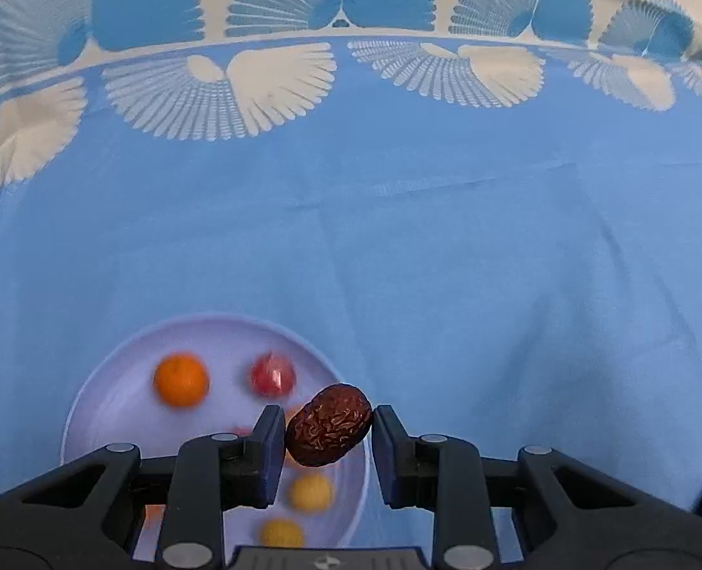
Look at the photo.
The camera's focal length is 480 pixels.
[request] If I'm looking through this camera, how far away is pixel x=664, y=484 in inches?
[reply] 11.6
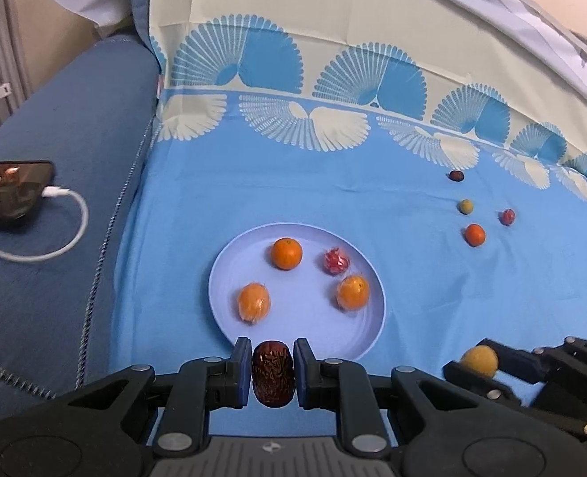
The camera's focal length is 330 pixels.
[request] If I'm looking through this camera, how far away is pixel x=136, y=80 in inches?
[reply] 18.0
